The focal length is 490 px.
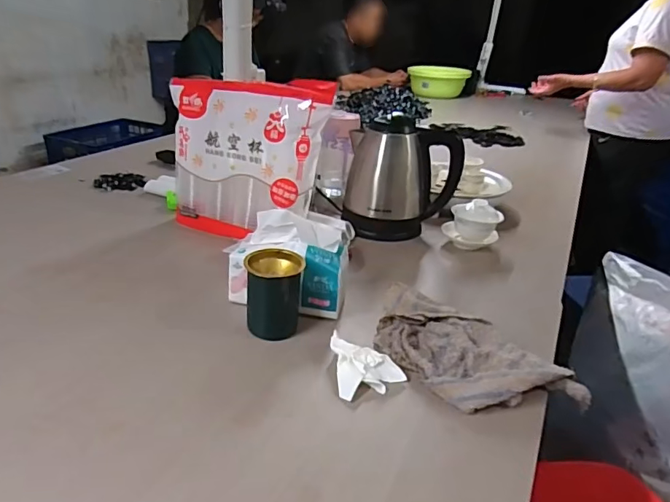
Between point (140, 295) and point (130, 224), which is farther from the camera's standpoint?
point (130, 224)

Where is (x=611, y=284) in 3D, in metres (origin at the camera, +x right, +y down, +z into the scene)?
(0.601, 0.073, 1.149)

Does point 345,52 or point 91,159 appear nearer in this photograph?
point 91,159

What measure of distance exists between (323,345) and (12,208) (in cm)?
76.1

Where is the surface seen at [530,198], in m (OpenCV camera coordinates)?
(0.460, -0.126, 1.220)

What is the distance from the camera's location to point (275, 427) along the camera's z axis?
49.9cm

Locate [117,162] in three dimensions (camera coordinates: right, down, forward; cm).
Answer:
(-57.5, -23.3, 121.8)

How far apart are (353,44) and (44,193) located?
2.14 m

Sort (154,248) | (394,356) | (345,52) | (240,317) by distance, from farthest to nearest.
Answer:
1. (345,52)
2. (154,248)
3. (240,317)
4. (394,356)

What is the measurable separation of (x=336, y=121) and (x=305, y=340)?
603mm

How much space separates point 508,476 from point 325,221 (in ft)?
1.83

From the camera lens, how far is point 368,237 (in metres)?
0.96

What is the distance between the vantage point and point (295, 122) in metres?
0.79

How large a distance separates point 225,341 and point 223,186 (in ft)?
1.19

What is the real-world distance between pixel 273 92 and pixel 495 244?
49.4cm

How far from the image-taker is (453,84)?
2.56 meters

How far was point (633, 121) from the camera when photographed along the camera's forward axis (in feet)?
5.97

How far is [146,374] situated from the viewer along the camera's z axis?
0.55 meters

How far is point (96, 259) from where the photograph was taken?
824mm

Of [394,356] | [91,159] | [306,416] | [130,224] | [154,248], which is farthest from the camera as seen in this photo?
[91,159]

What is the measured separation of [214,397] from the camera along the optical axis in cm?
53.1

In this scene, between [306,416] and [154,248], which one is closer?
[306,416]

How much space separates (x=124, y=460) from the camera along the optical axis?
0.45 m
